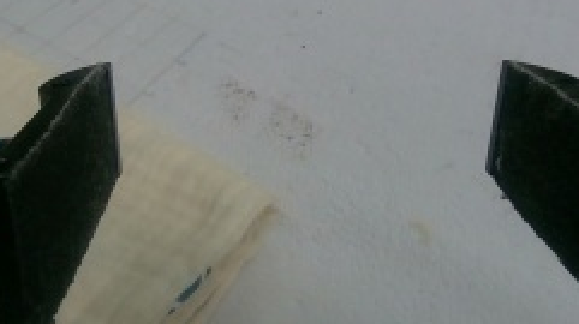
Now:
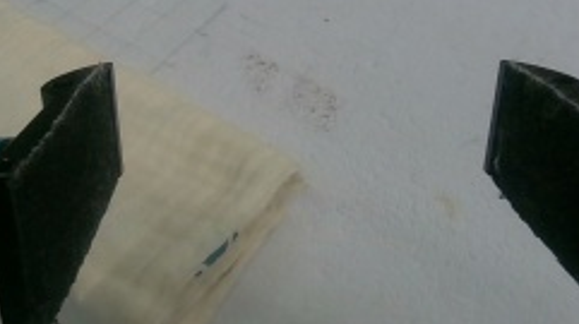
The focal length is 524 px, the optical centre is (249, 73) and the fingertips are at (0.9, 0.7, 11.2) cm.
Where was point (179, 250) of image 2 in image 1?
[153, 287]
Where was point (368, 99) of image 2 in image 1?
[344, 126]
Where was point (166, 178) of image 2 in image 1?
[142, 212]
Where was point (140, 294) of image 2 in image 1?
out of view
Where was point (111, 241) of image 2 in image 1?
[87, 278]
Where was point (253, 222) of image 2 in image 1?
[227, 255]
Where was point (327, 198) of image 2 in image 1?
[303, 227]
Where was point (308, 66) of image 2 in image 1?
[285, 93]
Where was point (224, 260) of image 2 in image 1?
[198, 295]
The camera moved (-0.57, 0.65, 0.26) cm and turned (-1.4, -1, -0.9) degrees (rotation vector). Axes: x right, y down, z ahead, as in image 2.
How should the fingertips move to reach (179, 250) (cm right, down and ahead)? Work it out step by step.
In image 1: (153, 287)
Lens distortion: small
Without the rotation = (153, 287) rotated by (1.4, 1, 0.9) degrees = (160, 270)
Shift in y = 270 - 250 = 20 px
Pixels from centre = 270 - 73 = 197 px
Depth = (focal length * move down - pixels from centre * move ahead) / shift = (524 * 0.65 - 197 * 0.26) / 20 = (340.6 - 51.22) / 20 = 289.38 / 20 = 14.5 cm
Right of the camera = (x - centre x) * depth / focal length = (179 - 249) * 14.5 / 524 = -1.9 cm
Down from the camera = (y - centre y) * depth / focal length = (250 - 73) * 14.5 / 524 = 4.9 cm
Offset = (right, down, depth) - fingertips = (-1.9, 4.9, 14.5) - (0.9, 0.7, 11.2) = (-2.8, 4.2, 3.3) cm
Is that point where the fingertips would close? no
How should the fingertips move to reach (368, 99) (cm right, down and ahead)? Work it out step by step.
In image 1: (344, 126)
Lens distortion: small
Without the rotation = (344, 126) rotated by (1.4, 1, 0.9) degrees = (353, 115)
Shift in y = 115 - 99 = 16 px
Pixels from centre = 115 - 73 = 42 px
Depth = (focal length * move down - pixels from centre * move ahead) / shift = (524 * 0.65 - 42 * 0.26) / 16 = (340.6 - 10.92) / 16 = 329.68 / 16 = 20.6 cm
Right of the camera = (x - centre x) * depth / focal length = (368 - 249) * 20.6 / 524 = 4.7 cm
Down from the camera = (y - centre y) * depth / focal length = (99 - 73) * 20.6 / 524 = 1.0 cm
Offset = (right, down, depth) - fingertips = (4.7, 1.0, 20.6) - (0.9, 0.7, 11.2) = (3.8, 0.3, 9.4) cm
Is that point where the fingertips would close? no
